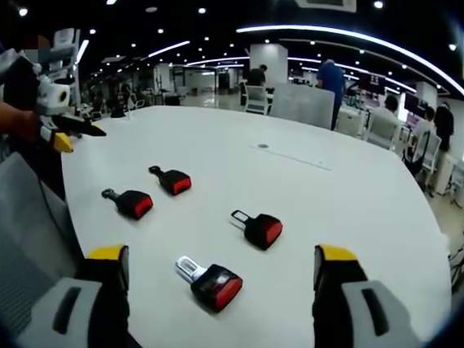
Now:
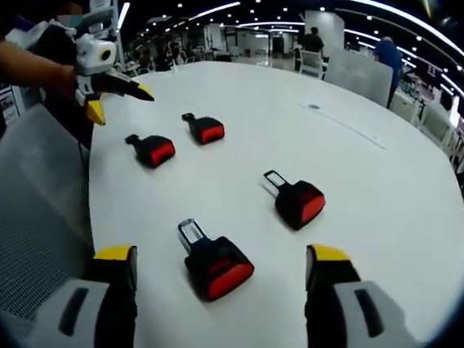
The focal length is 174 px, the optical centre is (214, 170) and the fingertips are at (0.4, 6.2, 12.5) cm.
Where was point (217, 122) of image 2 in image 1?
[184, 175]
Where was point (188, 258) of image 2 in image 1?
[191, 284]
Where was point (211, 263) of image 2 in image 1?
[211, 283]
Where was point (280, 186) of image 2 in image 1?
[245, 221]
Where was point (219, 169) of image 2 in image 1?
[193, 215]
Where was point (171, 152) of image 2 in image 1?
[149, 204]
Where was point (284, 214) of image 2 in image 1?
[253, 240]
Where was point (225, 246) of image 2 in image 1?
[217, 270]
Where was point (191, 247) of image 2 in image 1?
[191, 277]
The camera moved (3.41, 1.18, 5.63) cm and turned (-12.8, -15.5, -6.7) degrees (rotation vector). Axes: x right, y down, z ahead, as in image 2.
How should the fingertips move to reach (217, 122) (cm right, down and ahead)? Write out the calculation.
In image 1: (184, 175)
Lens distortion: small
With the camera's turn undone = (184, 175) rotated by (12.8, 15.5, 6.7) degrees = (233, 135)
Disparity in x = 233 - 217 = 16 px
Pixels from centre = 233 - 214 = 19 px
Depth = (focal length * move right - pixels from centre * move ahead) / disparity = (174 * 3.41 - 19 * 5.63) / 16 = (593.34 - 106.97) / 16 = 486.37 / 16 = 30.4 cm
Right of the camera ≈ 0.4 cm
Down from the camera ≈ -8.6 cm
Offset = (right, down, depth) - fingertips = (0.4, -8.6, 30.4) - (0.4, 6.2, 12.5) = (0.0, -14.8, 17.9) cm
Is that point where the fingertips would close? no
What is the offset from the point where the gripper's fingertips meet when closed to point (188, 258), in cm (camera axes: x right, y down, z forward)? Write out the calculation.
In image 1: (191, 284)
Lens distortion: too large to triangulate
Depth by eye ≈ 13.6 cm
Right of the camera ≈ -2.3 cm
Down from the camera ≈ 7.6 cm
Offset = (right, down, depth) - fingertips = (-2.3, 7.6, 13.6) - (0.4, 6.2, 12.5) = (-2.7, 1.4, 1.1) cm
Is that point where the fingertips would close? maybe
